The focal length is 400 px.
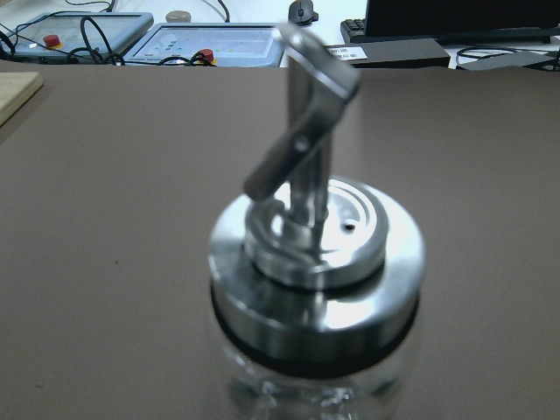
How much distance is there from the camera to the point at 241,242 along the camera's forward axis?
0.17 meters

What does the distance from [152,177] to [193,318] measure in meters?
0.16

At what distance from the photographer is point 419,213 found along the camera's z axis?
334 millimetres

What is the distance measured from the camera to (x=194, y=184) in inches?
14.57

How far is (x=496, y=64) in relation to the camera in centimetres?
63.5

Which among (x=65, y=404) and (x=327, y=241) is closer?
(x=327, y=241)

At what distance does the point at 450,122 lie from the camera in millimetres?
432

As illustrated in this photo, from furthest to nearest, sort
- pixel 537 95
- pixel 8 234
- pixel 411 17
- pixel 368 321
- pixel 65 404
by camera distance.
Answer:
pixel 411 17, pixel 537 95, pixel 8 234, pixel 65 404, pixel 368 321

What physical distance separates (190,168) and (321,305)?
0.27 m

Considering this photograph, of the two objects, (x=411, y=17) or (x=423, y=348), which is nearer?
(x=423, y=348)

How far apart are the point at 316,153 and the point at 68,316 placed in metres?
0.23

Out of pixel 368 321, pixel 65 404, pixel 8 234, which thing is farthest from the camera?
pixel 8 234

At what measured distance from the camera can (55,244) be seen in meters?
0.32

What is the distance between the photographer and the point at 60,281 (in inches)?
11.55

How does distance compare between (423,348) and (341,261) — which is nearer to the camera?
(341,261)

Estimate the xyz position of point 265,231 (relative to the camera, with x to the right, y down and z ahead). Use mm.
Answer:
(-6, 9, 154)

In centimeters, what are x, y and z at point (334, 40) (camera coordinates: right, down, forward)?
(11.5, -36.1, 86.9)

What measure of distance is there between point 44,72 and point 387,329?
59.4cm

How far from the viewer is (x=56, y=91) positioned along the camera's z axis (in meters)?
0.51

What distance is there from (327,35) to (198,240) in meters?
0.72

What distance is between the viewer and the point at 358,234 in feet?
0.49

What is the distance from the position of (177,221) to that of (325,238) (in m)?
0.21

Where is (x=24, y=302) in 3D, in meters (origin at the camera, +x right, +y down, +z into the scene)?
(-0.179, 0.065, 0.281)
